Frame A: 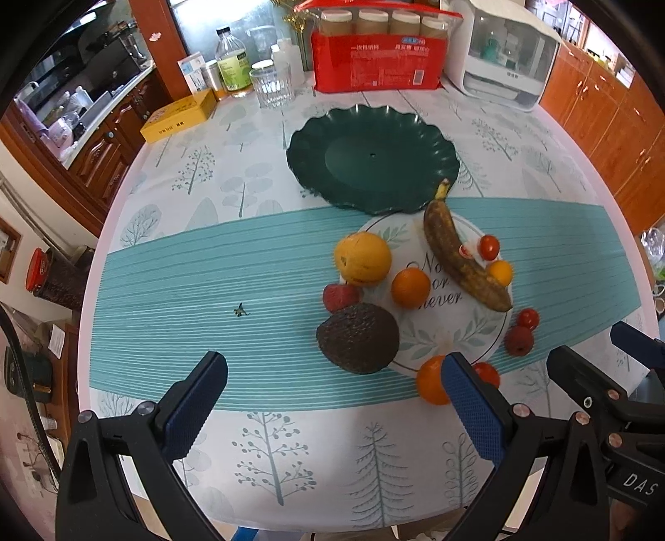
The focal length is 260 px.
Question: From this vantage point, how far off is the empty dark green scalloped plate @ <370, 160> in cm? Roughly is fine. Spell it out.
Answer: Thirty-three centimetres.

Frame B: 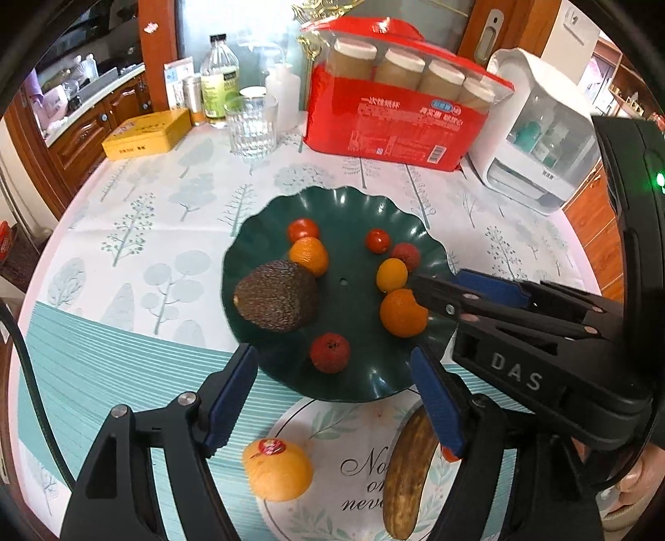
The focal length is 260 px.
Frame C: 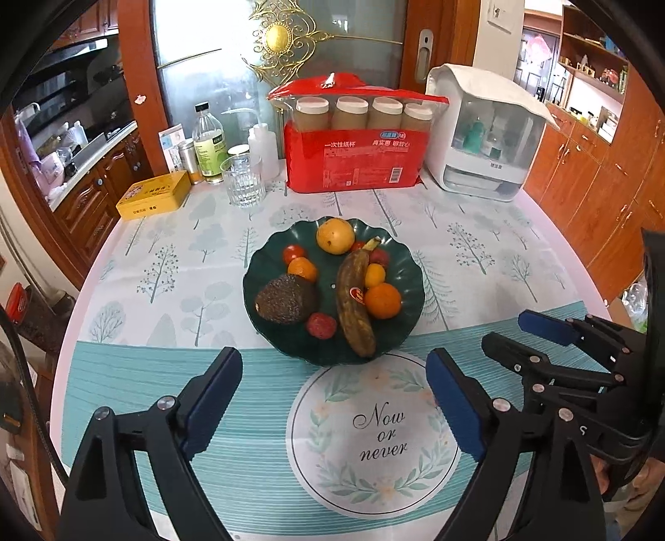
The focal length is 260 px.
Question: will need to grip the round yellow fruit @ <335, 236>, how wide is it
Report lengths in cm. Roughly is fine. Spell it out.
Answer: Six centimetres.

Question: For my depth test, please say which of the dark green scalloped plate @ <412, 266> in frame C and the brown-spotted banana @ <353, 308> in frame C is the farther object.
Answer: The dark green scalloped plate.

